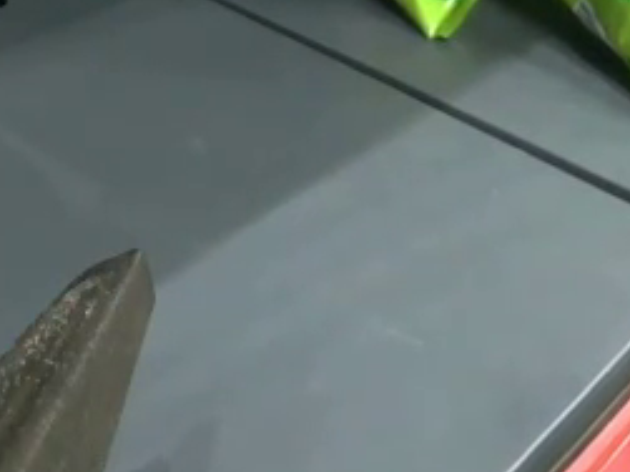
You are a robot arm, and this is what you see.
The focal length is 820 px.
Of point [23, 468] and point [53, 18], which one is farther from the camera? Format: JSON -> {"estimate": "point [53, 18]"}
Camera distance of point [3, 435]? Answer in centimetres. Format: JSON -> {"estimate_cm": 8.8}
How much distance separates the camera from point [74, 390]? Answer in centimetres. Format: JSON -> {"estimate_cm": 9.7}
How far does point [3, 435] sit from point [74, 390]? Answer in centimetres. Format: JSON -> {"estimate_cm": 1.1}
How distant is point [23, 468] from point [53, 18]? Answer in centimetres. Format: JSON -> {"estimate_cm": 29.5}
